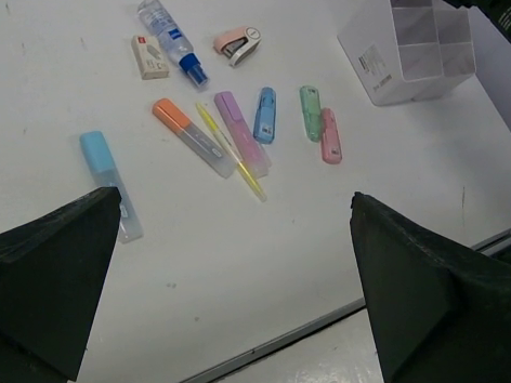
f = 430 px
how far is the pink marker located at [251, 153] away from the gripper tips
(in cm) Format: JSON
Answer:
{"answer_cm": 36.4}
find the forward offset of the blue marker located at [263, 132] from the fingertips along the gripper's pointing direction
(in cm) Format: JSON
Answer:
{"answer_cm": 27.4}
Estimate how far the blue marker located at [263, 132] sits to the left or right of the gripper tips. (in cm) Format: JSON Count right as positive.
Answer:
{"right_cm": 2.0}
